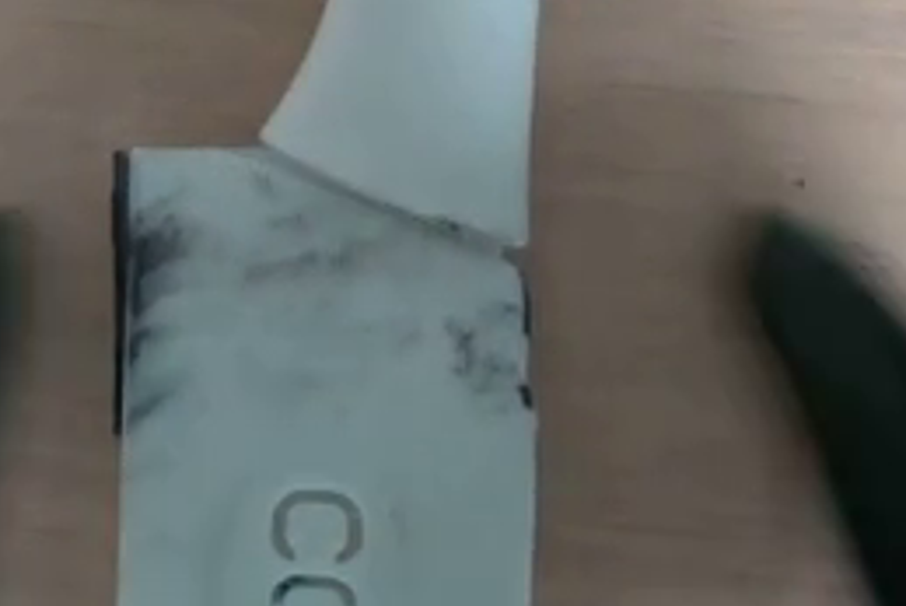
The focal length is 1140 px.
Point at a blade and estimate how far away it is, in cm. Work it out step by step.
Pixel: (320, 460)
Opposite edges: (120, 519), (533, 523)
Size in pixels = sqrt((533 - 120)^2 + (523 - 519)^2) = 413 px
Actual size: about 4.4 cm
Depth = focal length * actual size / size in pixels = 1140 * 4.4 / 413 = 12.1 cm
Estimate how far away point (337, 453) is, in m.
0.120
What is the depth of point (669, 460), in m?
0.132
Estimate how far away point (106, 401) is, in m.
0.133
